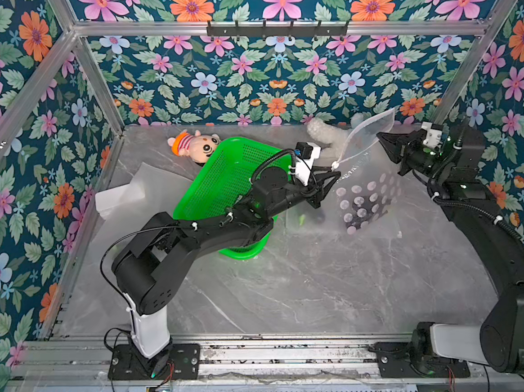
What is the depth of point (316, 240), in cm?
94.0
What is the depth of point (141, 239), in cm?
50.8
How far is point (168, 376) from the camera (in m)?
0.730
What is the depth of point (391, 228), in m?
0.973
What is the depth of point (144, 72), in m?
1.078
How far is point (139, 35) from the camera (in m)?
0.984
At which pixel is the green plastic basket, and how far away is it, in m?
(224, 176), 1.060 m
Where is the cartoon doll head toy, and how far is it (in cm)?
(201, 148), 105.7 cm
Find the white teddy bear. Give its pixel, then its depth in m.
(324, 135), 1.069 m
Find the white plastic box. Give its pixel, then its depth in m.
(105, 201), 0.969 m
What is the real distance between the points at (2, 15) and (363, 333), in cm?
111.0
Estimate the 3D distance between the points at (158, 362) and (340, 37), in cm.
90.9
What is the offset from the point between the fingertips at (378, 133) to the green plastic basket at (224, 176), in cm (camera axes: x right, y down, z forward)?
-39.9, 11.8, 26.7
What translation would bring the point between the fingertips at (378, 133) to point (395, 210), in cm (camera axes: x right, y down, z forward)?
11.5, 21.4, 17.9
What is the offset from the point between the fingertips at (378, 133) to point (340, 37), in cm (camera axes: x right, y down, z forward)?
-5.5, -28.6, 14.9
